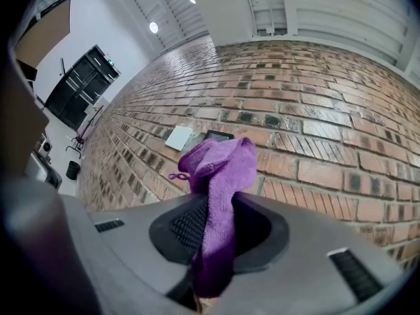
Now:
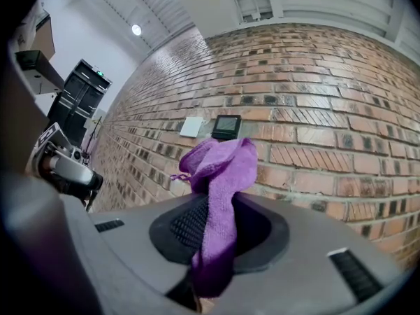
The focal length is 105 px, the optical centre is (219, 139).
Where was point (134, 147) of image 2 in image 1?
[122, 145]
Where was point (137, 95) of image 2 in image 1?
[139, 92]
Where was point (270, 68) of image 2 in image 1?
[277, 84]
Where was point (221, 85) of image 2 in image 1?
[220, 95]
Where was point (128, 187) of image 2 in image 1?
[108, 187]
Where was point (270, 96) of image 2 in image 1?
[272, 116]
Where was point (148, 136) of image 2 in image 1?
[136, 137]
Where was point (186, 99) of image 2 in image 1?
[182, 105]
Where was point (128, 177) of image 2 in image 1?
[111, 176]
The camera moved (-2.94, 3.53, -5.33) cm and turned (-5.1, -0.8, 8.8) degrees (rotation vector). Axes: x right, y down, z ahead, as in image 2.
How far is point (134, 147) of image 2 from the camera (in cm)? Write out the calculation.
In image 1: (122, 145)
Lens distortion: too large to triangulate
Depth: about 61.5 cm
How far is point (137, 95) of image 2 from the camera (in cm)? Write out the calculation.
In image 1: (139, 92)
Lens distortion: too large to triangulate
Depth: about 113.5 cm
